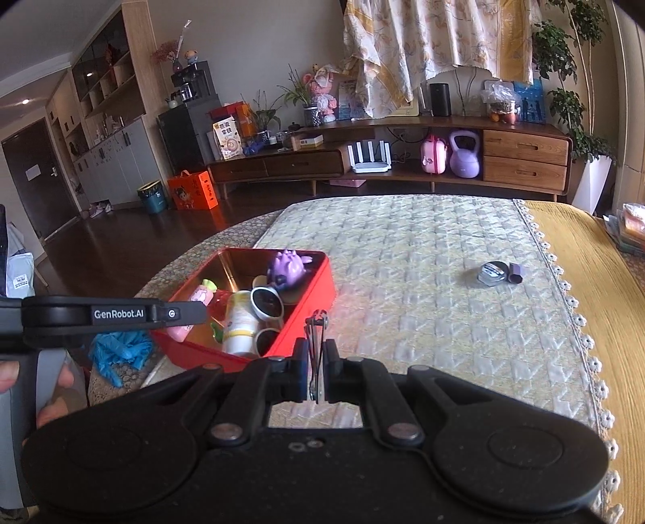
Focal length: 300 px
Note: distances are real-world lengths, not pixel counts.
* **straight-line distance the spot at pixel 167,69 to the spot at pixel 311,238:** 110.2 in
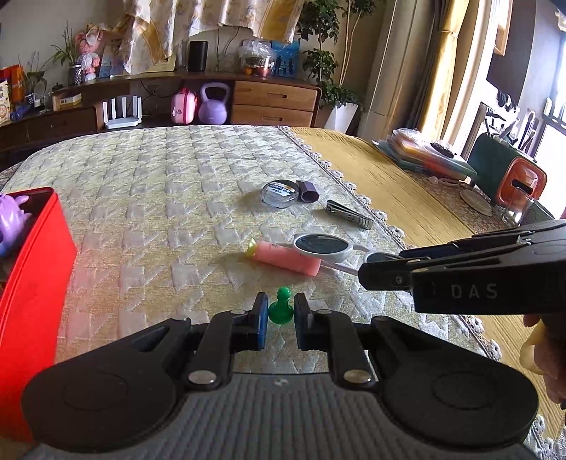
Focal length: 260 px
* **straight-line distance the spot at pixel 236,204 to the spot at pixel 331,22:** 62.6 in
